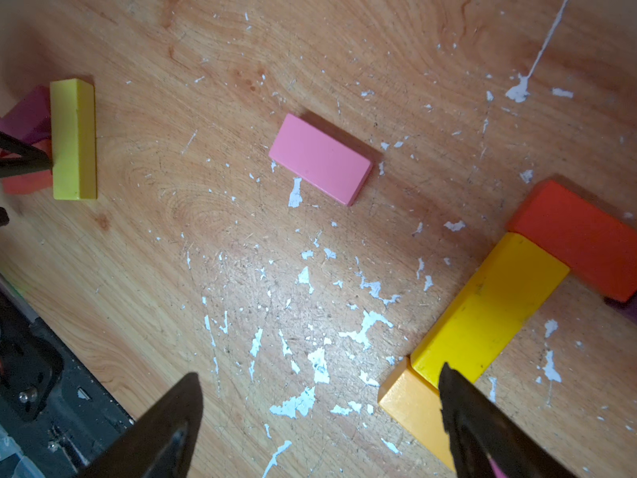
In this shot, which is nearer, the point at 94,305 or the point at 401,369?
the point at 401,369

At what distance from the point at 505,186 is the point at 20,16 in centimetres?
42.2

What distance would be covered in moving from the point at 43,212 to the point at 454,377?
345mm

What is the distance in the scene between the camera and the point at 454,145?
0.16 m

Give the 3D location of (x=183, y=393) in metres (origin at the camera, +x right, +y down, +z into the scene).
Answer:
(-0.042, 0.045, 0.085)

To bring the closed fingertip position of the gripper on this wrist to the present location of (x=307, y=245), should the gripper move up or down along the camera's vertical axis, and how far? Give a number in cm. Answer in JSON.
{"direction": "up", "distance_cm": 4.5}

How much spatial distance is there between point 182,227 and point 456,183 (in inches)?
7.70

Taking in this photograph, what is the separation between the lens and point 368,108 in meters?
0.17

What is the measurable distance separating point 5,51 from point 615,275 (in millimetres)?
490

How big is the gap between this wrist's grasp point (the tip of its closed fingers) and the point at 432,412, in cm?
9.6

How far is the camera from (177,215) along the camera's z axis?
0.21 m

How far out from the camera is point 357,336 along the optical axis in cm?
17.8

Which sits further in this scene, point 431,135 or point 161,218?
point 161,218

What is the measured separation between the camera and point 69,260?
9.60 inches

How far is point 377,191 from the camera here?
16.9 centimetres

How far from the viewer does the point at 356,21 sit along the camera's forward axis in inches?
6.56

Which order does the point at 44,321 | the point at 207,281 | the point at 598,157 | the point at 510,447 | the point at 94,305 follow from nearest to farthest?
the point at 510,447
the point at 598,157
the point at 207,281
the point at 94,305
the point at 44,321

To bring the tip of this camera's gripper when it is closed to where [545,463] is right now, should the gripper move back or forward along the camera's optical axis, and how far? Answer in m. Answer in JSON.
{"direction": "back", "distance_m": 0.038}

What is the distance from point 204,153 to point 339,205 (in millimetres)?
109

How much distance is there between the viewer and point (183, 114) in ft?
0.67

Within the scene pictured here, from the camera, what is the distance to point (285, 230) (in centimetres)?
18.7

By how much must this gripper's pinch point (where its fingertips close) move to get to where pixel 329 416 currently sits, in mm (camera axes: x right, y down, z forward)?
(6, 65, 91)

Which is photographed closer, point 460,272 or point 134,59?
point 460,272

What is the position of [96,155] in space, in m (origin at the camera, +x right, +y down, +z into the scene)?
(-0.189, -0.066, 0.228)

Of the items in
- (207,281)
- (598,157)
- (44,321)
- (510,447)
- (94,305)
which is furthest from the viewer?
(44,321)

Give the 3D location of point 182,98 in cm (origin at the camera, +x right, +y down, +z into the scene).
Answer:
(-10.3, -9.9, 20.3)

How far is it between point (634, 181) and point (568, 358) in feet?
0.31
